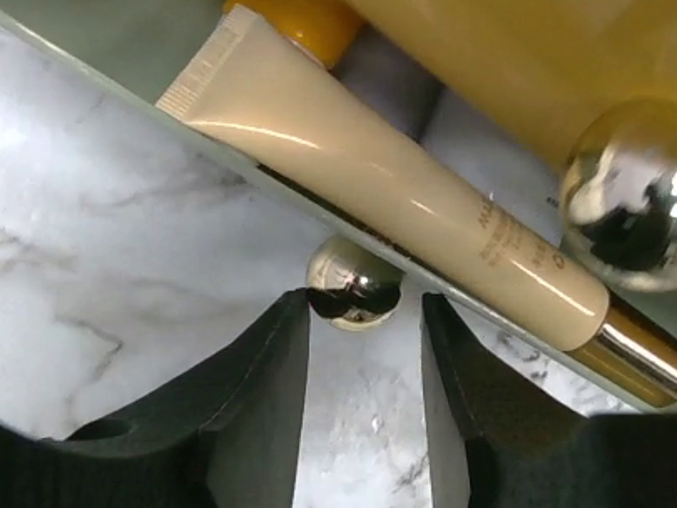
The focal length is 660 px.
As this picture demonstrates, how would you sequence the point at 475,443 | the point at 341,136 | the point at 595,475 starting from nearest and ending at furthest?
the point at 595,475, the point at 475,443, the point at 341,136

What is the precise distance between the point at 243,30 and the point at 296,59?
0.01 metres

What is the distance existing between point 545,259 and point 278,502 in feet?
0.22

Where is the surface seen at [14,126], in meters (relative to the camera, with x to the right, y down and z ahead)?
(-0.080, -0.032, 0.167)

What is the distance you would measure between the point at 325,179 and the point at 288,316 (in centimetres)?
3.0

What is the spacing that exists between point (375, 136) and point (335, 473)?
0.399ft

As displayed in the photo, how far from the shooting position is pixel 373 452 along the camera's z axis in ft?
0.67

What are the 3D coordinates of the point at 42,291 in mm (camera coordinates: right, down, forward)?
(-74, 9, 170)

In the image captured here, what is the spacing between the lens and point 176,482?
6.5cm

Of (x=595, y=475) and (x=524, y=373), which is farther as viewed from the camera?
(x=524, y=373)

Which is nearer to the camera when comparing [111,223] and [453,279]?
[453,279]

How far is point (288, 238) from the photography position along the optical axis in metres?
0.19

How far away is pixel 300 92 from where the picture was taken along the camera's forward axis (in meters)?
0.11

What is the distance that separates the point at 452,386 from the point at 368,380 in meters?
0.11

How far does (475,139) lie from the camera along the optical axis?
0.17m

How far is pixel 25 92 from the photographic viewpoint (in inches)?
6.60

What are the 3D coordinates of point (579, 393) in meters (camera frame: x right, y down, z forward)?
(0.087, 0.051, 0.233)

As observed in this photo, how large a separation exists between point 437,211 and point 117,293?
97 millimetres

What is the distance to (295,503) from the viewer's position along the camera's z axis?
0.20m

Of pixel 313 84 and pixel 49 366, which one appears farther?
pixel 49 366

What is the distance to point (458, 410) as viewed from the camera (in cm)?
8.7

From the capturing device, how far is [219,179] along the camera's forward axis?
186mm

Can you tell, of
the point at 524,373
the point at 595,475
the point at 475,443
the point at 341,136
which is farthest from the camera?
the point at 524,373
